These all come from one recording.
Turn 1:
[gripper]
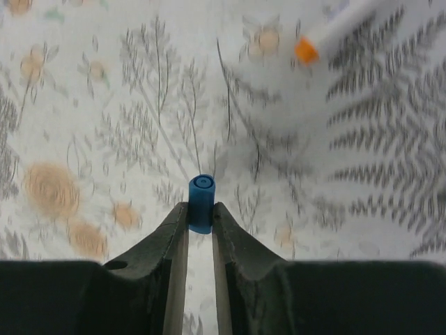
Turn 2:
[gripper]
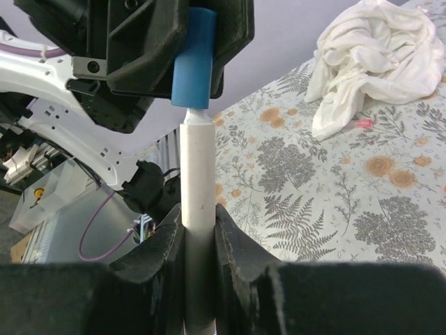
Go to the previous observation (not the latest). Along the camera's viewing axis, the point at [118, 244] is 20.0 cm out.
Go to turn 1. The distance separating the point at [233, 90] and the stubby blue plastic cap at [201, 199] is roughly 6.1 cm.
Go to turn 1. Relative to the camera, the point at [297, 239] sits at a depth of 18.2 cm.
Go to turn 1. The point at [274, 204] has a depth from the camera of 17.6 cm.
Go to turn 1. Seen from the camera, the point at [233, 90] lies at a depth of 15.8 cm.
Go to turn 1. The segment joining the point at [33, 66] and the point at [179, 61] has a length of 8.7 cm.
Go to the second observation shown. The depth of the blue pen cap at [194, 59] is 9.5 cm.
